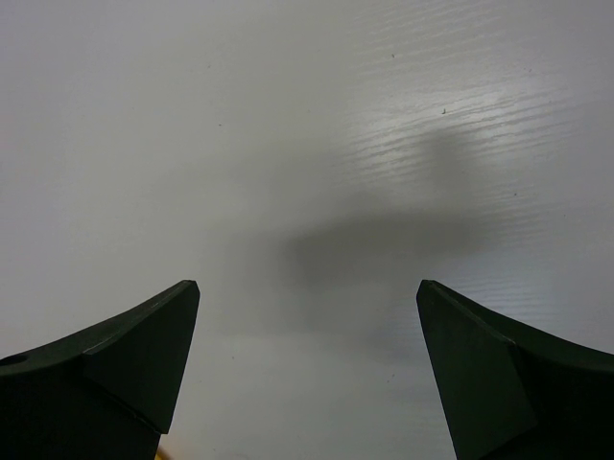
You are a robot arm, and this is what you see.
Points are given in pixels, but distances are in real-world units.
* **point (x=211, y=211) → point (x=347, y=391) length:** 14.7 cm
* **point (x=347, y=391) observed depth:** 24.4 cm
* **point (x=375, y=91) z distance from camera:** 20.1 cm
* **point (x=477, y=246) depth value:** 20.1 cm
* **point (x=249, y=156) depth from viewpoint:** 23.2 cm
